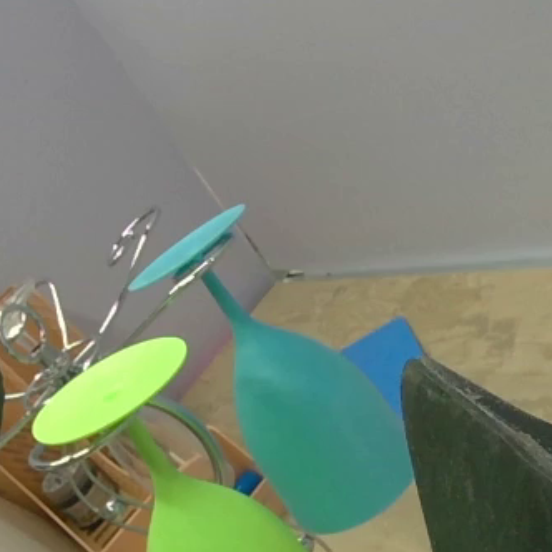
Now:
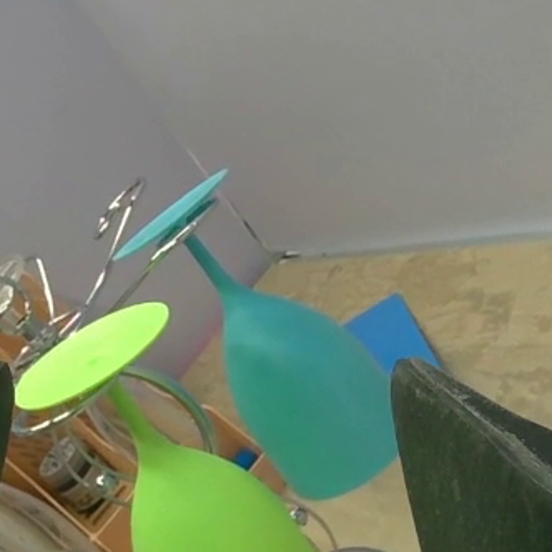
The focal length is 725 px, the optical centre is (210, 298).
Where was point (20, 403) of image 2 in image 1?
[38, 434]
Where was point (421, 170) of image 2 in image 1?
[427, 194]
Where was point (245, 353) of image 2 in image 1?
[258, 385]
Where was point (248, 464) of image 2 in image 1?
[250, 488]
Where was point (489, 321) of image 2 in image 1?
[493, 347]
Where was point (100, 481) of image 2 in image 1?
[110, 506]
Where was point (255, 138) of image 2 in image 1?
[262, 159]
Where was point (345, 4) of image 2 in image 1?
[354, 30]
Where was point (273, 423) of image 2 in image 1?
[285, 455]
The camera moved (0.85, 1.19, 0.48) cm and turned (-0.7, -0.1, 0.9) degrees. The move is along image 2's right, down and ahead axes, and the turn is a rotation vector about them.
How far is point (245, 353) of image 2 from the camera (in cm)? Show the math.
Match in image 1: (258, 385)
Lens distortion: small
With the camera's turn undone = (258, 385) rotated by (0.7, 0.1, -0.9) degrees = (260, 375)
Shift in y = 375 - 353 = 22 px
Pixels from centre = 375 - 298 = 77 px
Depth = (focal length · move down - pixels from centre · move ahead) / shift = (725 · 1.19 - 77 · 0.48) / 22 = (862.75 - 36.96) / 22 = 825.79 / 22 = 37.5 cm
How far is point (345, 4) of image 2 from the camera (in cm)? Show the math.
Match in image 1: (354, 30)
Lens distortion: small
With the camera's turn undone = (354, 30) rotated by (0.7, 0.1, -0.9) degrees = (352, 18)
Shift in y = 18 - 4 = 14 px
Pixels from centre = 18 - 298 = -280 px
Depth = (focal length · move down - pixels from centre · move ahead) / shift = (725 · 1.19 - (-280) · 0.48) / 14 = (862.75 - (-134.4)) / 14 = 997.15 / 14 = 71.2 cm
